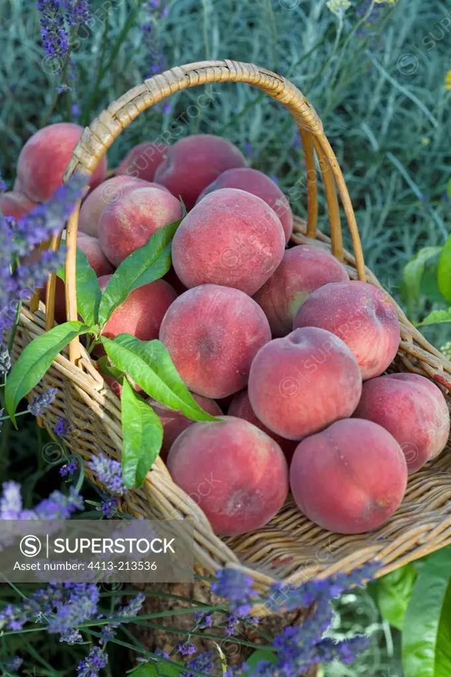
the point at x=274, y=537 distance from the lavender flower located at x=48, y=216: 277 millimeters
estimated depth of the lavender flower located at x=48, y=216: 494 millimeters
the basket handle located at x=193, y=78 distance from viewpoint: 670 millimeters
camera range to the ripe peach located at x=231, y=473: 621 millimeters
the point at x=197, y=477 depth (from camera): 622 millimeters
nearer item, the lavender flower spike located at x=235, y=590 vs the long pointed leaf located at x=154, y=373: the lavender flower spike
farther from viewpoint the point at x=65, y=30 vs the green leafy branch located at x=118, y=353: the point at x=65, y=30
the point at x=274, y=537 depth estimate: 654 millimeters
